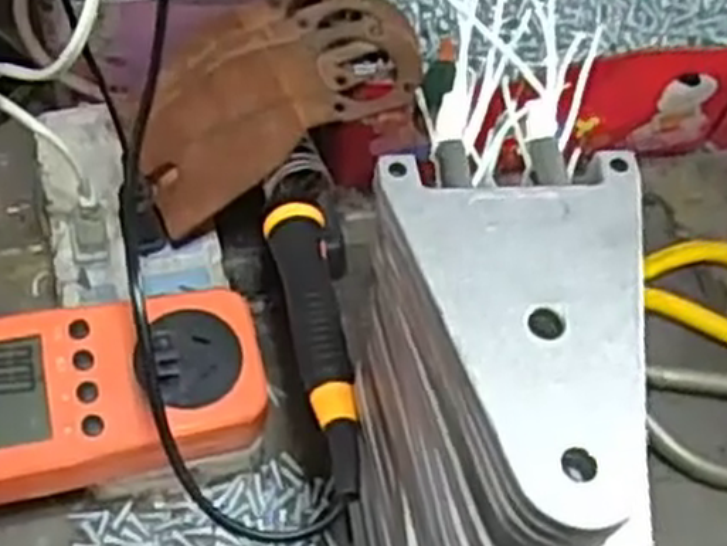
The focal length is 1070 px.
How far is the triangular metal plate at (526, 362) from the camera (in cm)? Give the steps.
Edges: (602, 152), (599, 530)
Actual size ~ 9.2 cm
Size in the image = sqrt((602 - 599)**2 + (530 - 152)**2) = 378 px
Distance = focal length * actual size / size in the image = 1070 * 9.2 / 378 = 26.0 cm
